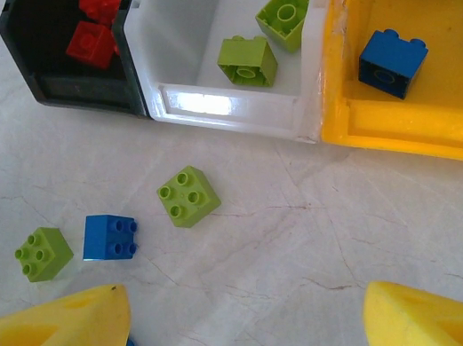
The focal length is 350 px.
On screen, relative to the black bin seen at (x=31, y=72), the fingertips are lower.
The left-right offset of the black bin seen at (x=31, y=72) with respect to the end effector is 169 mm left.
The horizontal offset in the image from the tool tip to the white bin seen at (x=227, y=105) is 10 mm left.
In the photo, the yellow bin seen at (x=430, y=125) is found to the right of the gripper.
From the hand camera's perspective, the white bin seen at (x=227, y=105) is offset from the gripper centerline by 12 mm up.
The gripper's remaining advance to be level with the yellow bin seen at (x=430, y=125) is 99 mm.
